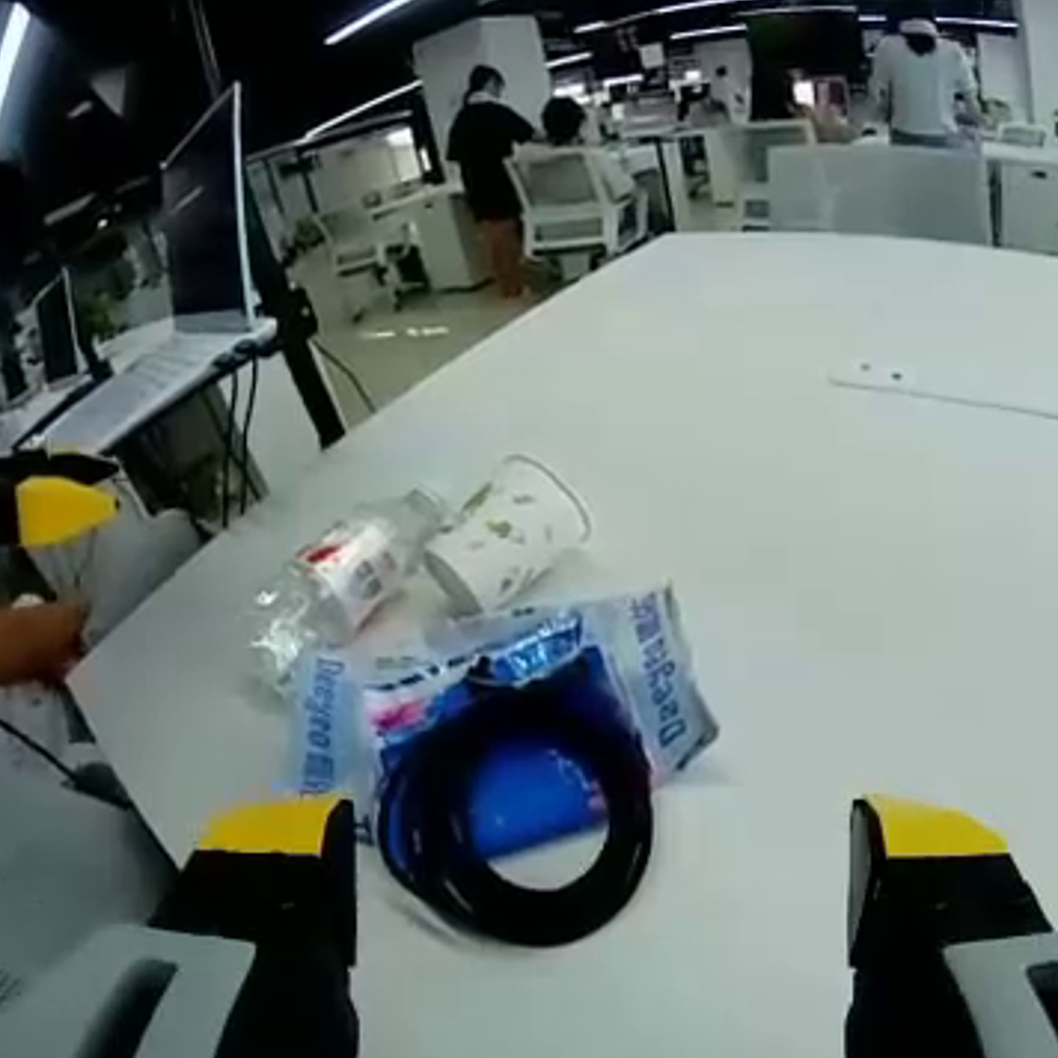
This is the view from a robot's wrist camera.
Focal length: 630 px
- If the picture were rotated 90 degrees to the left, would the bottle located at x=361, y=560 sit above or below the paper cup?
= below
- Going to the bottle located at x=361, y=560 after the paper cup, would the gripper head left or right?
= left
